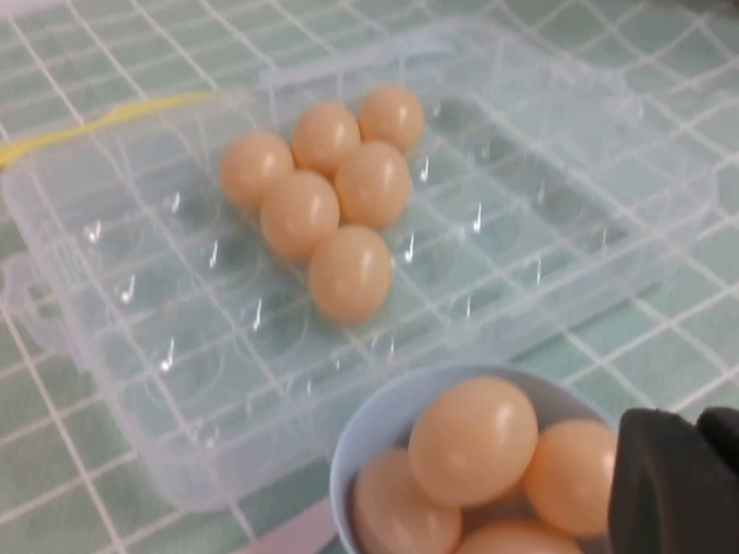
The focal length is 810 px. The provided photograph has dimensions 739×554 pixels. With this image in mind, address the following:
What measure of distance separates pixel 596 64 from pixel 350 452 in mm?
359

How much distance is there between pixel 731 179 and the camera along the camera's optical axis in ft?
1.559

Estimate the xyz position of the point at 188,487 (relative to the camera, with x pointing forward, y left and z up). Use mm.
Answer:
(323, 72, -84)

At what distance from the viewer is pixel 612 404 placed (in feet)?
1.214

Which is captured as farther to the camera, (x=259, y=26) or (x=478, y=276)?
(x=259, y=26)

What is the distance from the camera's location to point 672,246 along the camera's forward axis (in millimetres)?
412

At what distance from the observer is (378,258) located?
39.1cm

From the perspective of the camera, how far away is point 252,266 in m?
0.433

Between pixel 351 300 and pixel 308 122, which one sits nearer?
pixel 351 300

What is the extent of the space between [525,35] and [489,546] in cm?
40.9

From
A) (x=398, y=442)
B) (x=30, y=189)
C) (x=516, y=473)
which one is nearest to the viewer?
(x=516, y=473)

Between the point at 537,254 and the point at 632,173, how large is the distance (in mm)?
91

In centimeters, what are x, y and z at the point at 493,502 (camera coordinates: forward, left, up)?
(30.6, -4.7, -8.5)

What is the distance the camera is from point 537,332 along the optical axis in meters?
0.392

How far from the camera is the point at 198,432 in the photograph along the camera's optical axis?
36.5 centimetres

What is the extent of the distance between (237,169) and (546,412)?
213 mm

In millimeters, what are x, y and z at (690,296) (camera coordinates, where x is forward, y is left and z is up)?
(415, -163, -10)

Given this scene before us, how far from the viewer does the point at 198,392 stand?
1.249 feet

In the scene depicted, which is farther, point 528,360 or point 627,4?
point 627,4

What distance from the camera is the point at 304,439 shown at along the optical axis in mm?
336

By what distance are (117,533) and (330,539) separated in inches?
3.43

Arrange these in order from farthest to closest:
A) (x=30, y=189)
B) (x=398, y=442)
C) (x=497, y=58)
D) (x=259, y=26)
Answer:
(x=259, y=26), (x=497, y=58), (x=30, y=189), (x=398, y=442)
